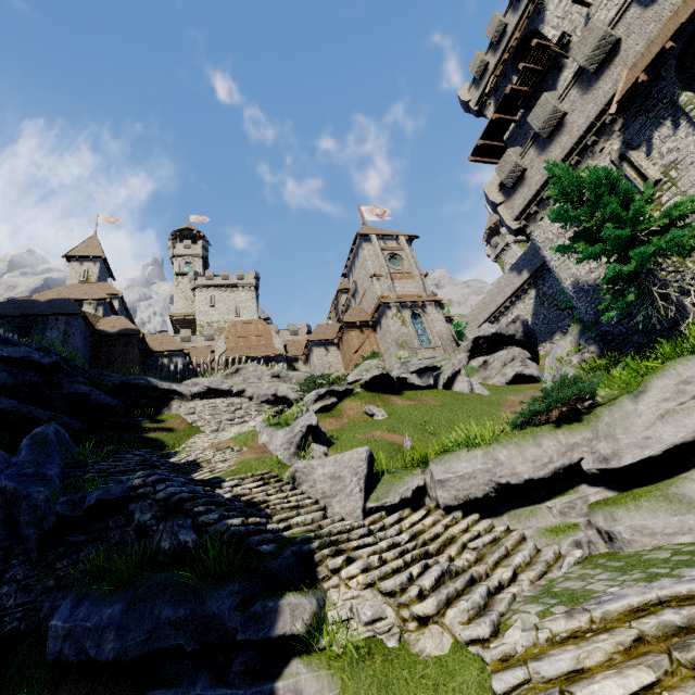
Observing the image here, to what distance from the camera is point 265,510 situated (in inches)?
329

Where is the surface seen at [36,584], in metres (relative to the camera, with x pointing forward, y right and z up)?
(7.82, -7.00, -5.34)

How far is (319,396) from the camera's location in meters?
16.7

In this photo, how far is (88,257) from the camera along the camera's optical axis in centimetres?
4088

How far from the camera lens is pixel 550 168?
15.7m

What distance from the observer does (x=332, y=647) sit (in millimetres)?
5129

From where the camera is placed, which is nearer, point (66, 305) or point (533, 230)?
point (533, 230)

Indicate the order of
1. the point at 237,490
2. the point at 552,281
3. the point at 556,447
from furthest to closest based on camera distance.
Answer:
the point at 552,281
the point at 237,490
the point at 556,447

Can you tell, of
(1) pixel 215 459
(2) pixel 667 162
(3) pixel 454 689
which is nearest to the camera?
(3) pixel 454 689

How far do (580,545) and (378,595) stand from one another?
4.30 m

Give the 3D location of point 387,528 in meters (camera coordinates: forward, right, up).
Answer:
(7.93, 0.90, -4.12)

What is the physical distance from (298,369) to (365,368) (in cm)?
1880

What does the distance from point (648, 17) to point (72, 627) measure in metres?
26.0

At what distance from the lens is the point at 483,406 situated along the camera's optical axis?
17.1 m

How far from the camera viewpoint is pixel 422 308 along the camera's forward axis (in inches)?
1325

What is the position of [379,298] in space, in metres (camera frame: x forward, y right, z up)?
(33.06, 3.05, 4.70)

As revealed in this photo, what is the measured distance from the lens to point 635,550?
621 centimetres

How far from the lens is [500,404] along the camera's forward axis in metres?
17.4

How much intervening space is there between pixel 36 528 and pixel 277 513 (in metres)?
5.65

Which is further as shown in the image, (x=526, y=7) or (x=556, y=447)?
(x=526, y=7)

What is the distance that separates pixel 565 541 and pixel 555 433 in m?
2.16

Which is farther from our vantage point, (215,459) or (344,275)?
(344,275)

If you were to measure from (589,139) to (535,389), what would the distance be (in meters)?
13.3
